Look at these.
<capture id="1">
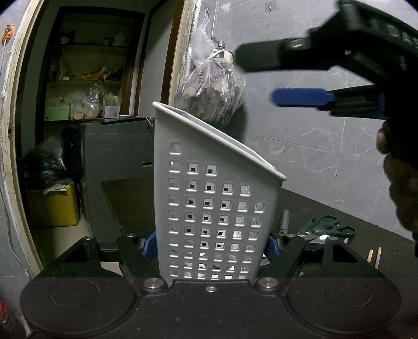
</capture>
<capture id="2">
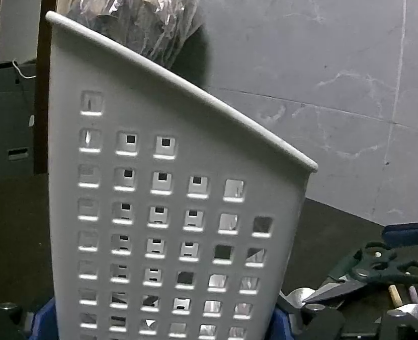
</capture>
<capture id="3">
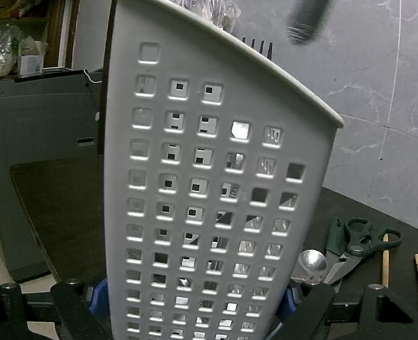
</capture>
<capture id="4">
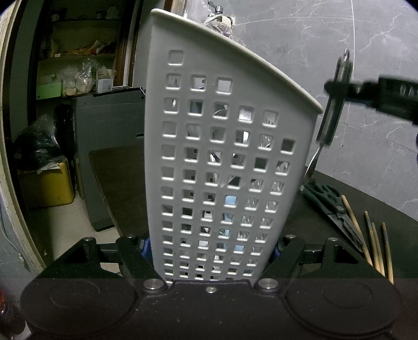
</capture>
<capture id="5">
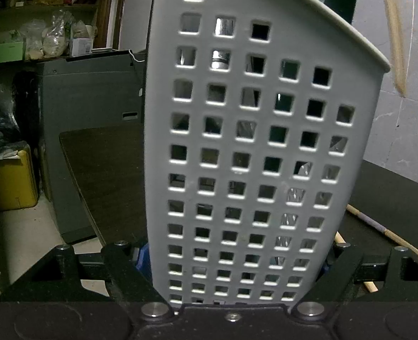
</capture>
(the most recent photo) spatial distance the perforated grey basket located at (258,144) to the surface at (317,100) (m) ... 0.021
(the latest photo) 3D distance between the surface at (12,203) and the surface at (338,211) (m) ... 1.682
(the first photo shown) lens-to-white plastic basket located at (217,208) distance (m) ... 0.107
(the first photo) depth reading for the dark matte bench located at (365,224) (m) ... 0.361
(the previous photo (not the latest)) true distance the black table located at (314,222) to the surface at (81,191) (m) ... 1.349
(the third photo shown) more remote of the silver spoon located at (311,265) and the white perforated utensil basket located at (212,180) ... silver spoon
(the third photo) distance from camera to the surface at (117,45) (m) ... 0.078
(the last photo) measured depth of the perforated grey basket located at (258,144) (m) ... 0.075
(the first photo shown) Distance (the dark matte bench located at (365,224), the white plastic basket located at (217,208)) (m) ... 0.462
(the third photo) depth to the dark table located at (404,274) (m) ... 0.258
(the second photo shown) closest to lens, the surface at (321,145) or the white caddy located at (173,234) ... white caddy located at (173,234)
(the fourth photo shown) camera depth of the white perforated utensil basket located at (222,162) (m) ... 0.079
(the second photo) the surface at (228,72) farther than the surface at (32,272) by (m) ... 0.384
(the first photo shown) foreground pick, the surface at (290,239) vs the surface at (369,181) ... surface at (290,239)
